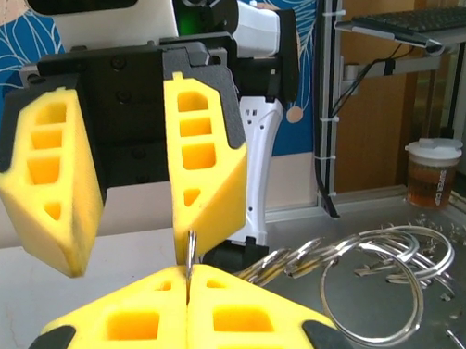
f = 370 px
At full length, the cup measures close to 14.6 cm.
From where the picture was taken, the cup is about 71.1 cm away.
